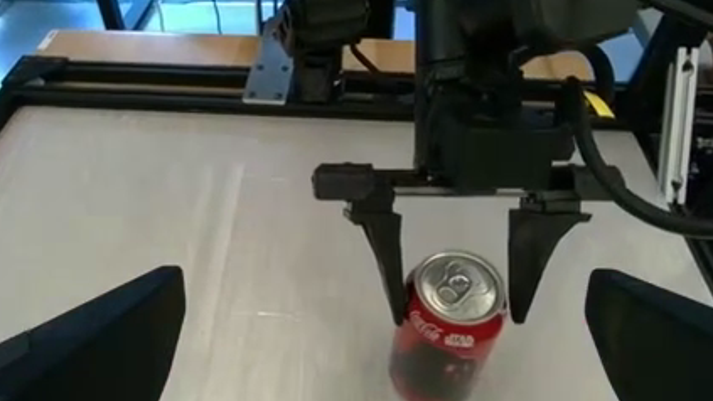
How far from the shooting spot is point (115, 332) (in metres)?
0.08

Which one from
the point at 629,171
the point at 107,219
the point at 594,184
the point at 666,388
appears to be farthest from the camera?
the point at 629,171

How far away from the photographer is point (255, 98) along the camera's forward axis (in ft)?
2.03

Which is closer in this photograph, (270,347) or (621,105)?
(270,347)

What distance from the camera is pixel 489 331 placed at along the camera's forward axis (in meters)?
0.33

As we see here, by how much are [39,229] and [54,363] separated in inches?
19.98

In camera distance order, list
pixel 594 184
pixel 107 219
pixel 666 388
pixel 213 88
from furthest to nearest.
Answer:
pixel 213 88 > pixel 107 219 > pixel 594 184 > pixel 666 388

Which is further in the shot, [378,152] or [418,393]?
[378,152]

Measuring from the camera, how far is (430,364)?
1.157 ft

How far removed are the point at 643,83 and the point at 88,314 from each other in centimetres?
63.7

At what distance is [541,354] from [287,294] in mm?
210

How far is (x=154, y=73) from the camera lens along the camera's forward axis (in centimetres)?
65.3

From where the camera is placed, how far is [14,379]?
0.193ft

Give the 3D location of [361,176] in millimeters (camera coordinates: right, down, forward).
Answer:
(2, -13, 290)

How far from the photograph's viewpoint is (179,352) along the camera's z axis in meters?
0.42

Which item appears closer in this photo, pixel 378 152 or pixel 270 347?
pixel 270 347

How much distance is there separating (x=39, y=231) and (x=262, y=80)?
11.57 inches

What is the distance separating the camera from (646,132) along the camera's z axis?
624mm

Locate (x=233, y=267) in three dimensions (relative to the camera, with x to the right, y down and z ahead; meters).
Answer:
(-0.110, 0.059, 0.479)

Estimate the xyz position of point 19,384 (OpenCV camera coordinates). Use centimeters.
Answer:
(-3.8, 2.1, 5.8)

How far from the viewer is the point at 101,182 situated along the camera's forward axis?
54.1 cm

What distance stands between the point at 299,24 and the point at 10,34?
2.32 m

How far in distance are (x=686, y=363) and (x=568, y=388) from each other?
376 mm
